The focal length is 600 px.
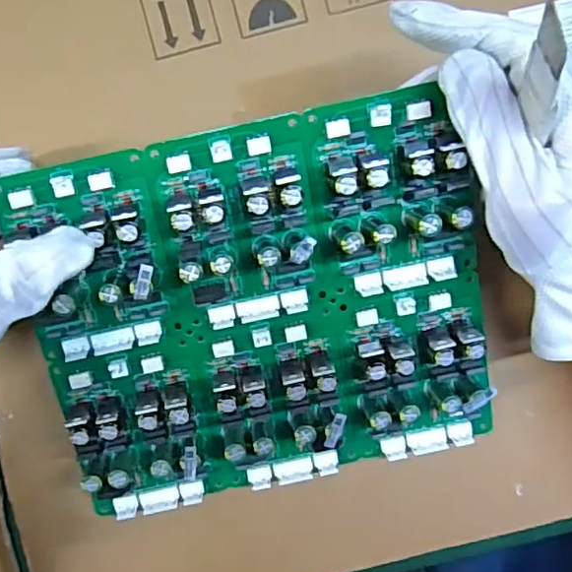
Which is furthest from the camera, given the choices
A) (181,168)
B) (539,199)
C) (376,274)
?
(376,274)

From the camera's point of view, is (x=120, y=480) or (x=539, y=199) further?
(x=120, y=480)

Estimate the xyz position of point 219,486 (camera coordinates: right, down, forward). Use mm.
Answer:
(-35, 104, 305)

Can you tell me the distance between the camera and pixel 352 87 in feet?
1.029

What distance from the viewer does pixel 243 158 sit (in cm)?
26.1

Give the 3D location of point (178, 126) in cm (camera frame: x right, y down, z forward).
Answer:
(-5.6, -8.2, 30.5)

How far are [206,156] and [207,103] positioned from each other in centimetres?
6.3

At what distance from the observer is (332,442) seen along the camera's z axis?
283 mm

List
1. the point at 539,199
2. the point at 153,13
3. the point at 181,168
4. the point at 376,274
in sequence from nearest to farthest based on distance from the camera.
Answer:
1. the point at 539,199
2. the point at 181,168
3. the point at 376,274
4. the point at 153,13

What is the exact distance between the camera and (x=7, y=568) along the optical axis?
30.0 centimetres

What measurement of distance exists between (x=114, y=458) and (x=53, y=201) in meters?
0.129

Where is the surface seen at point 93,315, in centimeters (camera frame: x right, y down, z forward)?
(-9.1, 1.4, 27.3)

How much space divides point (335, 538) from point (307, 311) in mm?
153

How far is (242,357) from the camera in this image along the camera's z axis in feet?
0.943

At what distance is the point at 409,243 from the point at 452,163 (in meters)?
0.043

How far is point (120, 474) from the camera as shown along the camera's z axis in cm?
27.6

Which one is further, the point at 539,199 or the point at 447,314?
the point at 447,314

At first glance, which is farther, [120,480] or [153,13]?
[153,13]

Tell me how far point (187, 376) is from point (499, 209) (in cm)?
15.8

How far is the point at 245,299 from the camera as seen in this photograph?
279mm

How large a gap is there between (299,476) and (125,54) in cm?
23.6

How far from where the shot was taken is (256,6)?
315mm

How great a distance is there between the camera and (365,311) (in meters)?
0.287
